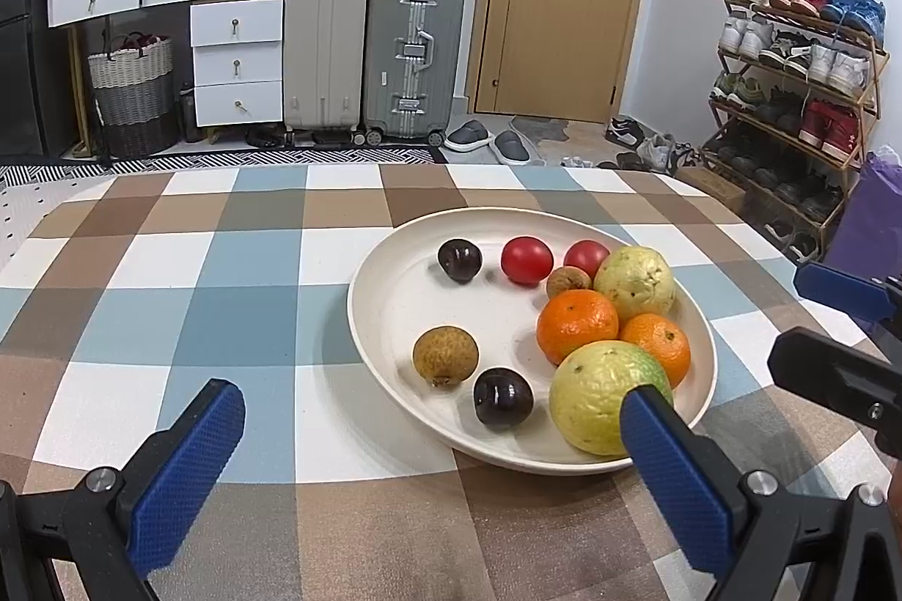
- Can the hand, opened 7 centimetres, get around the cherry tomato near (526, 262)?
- Yes.
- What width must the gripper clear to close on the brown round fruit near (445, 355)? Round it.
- 3 centimetres.
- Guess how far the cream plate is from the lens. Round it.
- 25 centimetres.
